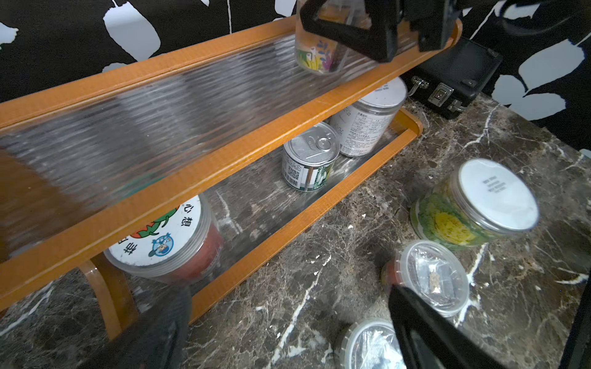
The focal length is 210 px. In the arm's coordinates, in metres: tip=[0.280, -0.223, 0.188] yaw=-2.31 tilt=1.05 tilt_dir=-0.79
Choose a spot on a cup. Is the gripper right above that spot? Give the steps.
Cup: pixel (320, 54)
Spot straight below the gripper: (278, 313)
Error right in the picture ≈ 0.027 m
Error up in the picture ≈ 0.180 m
Picture right, in the arm's axes = (cos(yaw), sin(yaw)) = (cos(-2.31), sin(-2.31)) = (-0.674, -0.739)
Picture up, in the arm's axes = (-sin(yaw), cos(yaw)) = (0.739, -0.674)
Move = error right × picture right + error up × picture up = 0.027 × (-0.674, -0.739) + 0.180 × (0.739, -0.674) = (0.115, -0.141) m
Target = tip + move = (0.280, -0.223) + (0.115, -0.141) = (0.395, -0.364) m
Length of the move = √(0.115² + (-0.141)²) = 0.182 m
Lined up (within 0.02 m)? 0.182 ≥ 0.02, so no
